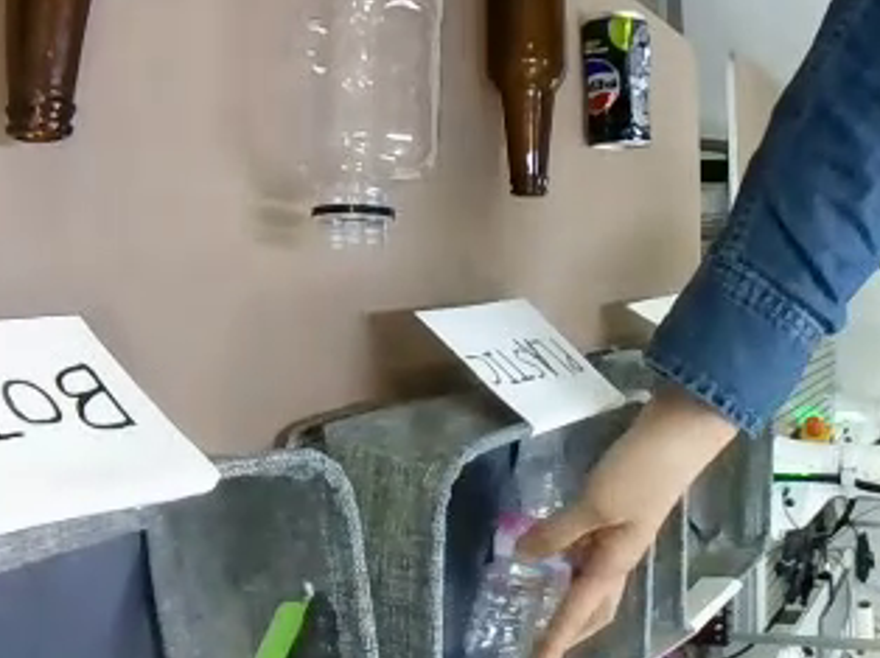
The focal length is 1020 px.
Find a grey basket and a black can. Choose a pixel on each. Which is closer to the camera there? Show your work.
Grey basket: at (236, 553), depth ≈ 42.6 cm
Black can: at (615, 43), depth ≈ 80.1 cm
Compare the depths: 42.6 < 80.1
Closer to the camera: grey basket
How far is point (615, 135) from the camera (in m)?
0.826
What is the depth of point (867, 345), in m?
3.504
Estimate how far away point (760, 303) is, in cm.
53.1
